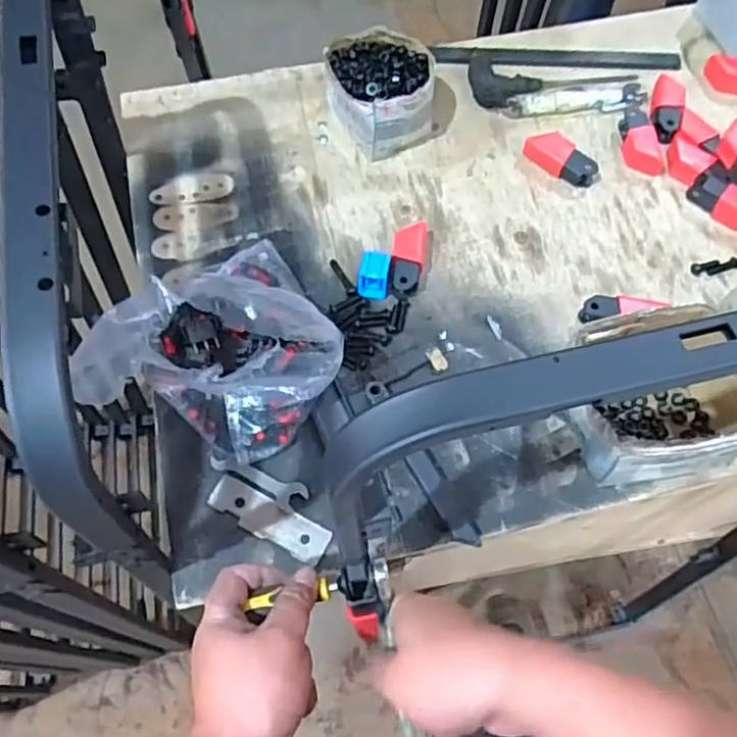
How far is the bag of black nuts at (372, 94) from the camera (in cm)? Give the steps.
Opposite edges: (378, 27), (378, 160)
Real span ≈ 15.6 cm
Apparent span = 160 - 27 = 133 px
Focal length ≈ 670 px
Distance from the camera = focal length × real span / apparent span = 670 × 15.6 / 133 = 78.6 cm
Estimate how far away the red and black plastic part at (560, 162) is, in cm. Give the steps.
Opposite edges: (530, 136), (595, 182)
Real span ≈ 9.2 cm
Apparent span = √((595 - 530)² + (182 - 136)²) = 80 px
Distance from the camera = focal length × real span / apparent span = 670 × 9.2 / 80 = 77.0 cm
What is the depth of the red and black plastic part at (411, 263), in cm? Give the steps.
Opposite edges: (411, 223), (407, 297)
Real span ≈ 8.0 cm
Apparent span = √((411 - 407)² + (297 - 223)²) = 74 px
Distance from the camera = focal length × real span / apparent span = 670 × 8.0 / 74 = 72.4 cm
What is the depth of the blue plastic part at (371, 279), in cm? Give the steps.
Opposite edges: (375, 251), (371, 300)
Real span ≈ 5.2 cm
Apparent span = √((375 - 371)² + (300 - 251)²) = 49 px
Distance from the camera = focal length × real span / apparent span = 670 × 5.2 / 49 = 71.1 cm
